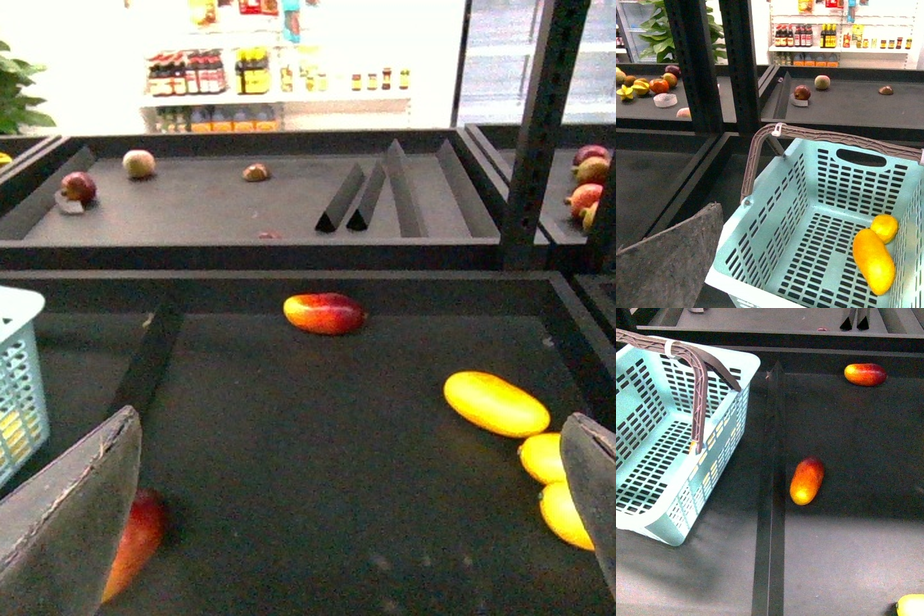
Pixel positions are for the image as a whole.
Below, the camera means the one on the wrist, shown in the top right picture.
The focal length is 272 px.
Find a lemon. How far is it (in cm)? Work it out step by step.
Location: (885, 228)
Endpoints: (877, 234), (895, 218)
Size in the image = √((895 - 877)² + (234 - 218)²) = 24 px
True size ≈ 5.2 cm
Depth = focal length × true size / size in the image = 272 × 5.2 / 24 = 58.9 cm
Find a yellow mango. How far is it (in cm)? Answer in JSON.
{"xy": [873, 261], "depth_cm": 49.5}
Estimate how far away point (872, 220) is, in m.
0.635
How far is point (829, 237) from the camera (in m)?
0.601
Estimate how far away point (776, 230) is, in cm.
52.0
